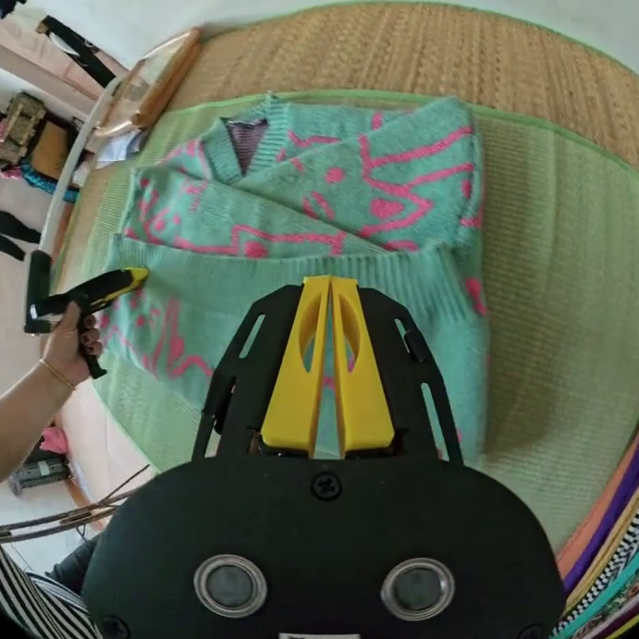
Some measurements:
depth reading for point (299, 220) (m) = 0.27
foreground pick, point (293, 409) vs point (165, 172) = point (293, 409)
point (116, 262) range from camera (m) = 0.37
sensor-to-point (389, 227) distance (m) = 0.25
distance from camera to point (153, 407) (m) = 0.40
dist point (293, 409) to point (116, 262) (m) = 0.48
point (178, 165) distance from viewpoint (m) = 0.38
